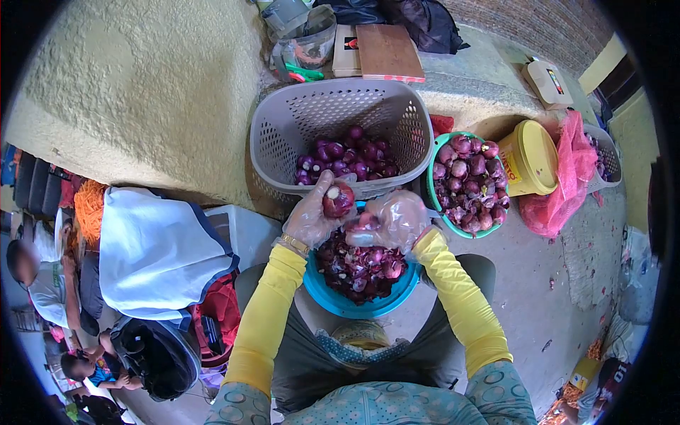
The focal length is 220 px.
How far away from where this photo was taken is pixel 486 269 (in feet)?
1.122

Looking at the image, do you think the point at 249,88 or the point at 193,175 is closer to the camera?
the point at 193,175

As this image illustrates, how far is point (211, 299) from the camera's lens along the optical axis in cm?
44.8

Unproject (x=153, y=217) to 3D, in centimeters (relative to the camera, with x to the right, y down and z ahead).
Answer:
(-32.5, 0.8, 30.1)

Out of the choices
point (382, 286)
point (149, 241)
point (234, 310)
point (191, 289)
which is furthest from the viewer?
point (382, 286)

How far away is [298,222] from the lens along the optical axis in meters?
0.347

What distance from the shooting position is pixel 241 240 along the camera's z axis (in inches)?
20.35

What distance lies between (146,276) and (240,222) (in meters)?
0.287

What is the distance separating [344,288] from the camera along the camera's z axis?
758 millimetres

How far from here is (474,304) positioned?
10.69 inches

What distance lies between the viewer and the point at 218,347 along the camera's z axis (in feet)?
1.347

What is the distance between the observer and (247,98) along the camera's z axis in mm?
546

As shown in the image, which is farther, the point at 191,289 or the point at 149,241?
the point at 191,289

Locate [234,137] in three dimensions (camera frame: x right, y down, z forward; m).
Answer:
(-0.250, -0.195, 0.501)

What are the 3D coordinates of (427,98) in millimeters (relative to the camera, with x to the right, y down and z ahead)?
(300, -361, 576)

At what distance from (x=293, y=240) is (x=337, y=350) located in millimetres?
309

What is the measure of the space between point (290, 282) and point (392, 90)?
553 millimetres

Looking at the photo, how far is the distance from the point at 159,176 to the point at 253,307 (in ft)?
0.897

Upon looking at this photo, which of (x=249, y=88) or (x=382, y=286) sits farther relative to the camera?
(x=382, y=286)

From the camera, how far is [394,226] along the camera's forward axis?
34.1 cm

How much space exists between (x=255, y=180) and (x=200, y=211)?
28.5cm

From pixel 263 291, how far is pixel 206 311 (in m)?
0.270

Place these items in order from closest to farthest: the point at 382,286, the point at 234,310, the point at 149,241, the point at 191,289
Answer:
the point at 149,241 < the point at 191,289 < the point at 234,310 < the point at 382,286
